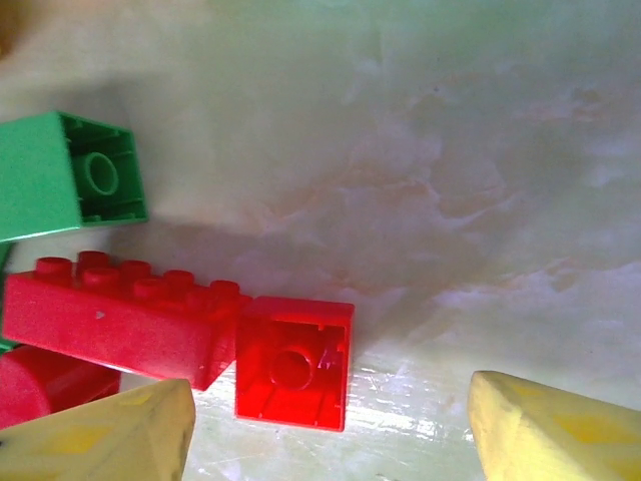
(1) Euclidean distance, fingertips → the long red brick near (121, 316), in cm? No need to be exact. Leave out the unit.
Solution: 6
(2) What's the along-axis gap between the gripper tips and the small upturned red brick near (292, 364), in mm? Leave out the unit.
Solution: 17
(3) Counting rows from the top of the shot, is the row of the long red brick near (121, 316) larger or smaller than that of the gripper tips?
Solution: smaller
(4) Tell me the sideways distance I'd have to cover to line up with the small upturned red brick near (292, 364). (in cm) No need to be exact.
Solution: left 1
